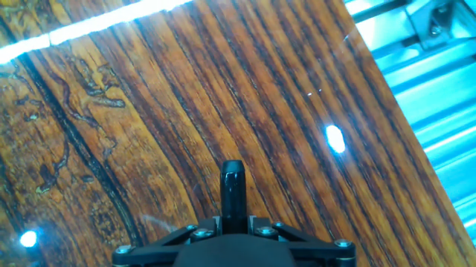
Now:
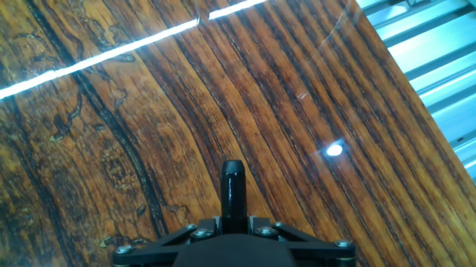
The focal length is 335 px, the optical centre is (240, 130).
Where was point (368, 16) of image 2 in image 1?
[377, 60]
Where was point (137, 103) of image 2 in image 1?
[127, 153]
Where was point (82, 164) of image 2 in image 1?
[70, 217]
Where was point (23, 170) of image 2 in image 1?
[9, 223]
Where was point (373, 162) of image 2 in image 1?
[371, 220]
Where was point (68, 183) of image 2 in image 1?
[56, 237]
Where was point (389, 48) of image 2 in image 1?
[397, 96]
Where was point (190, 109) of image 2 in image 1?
[183, 160]
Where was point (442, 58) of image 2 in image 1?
[452, 108]
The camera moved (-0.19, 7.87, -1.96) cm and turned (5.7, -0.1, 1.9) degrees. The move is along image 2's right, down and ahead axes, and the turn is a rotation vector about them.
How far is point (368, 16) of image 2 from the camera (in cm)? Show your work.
Match in image 1: (377, 60)
Lens distortion: small
Without the rotation = (377, 60) rotated by (-5.7, 0.1, -1.9) degrees = (374, 90)
Parallax in y = 90 - 16 = 74 px
Pixels from centre = 90 - 130 = -40 px
Depth = (focal length * move down - pixels from centre * move ahead) / parallax = (335 * 7.87 - (-40) * (-1.96)) / 74 = (2636.45 - 78.4) / 74 = 2558.05 / 74 = 34.6 cm
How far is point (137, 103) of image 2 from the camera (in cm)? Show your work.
Match in image 1: (127, 153)
Lens distortion: small
Without the rotation = (127, 153) rotated by (-5.7, 0.1, -1.9) degrees = (128, 191)
Parallax in y = 191 - 103 = 88 px
Pixels from centre = 191 - 130 = 61 px
Depth = (focal length * move down - pixels from centre * move ahead) / parallax = (335 * 7.87 - 61 * (-1.96)) / 88 = (2636.45 - (-119.56)) / 88 = 2756.01 / 88 = 31.3 cm
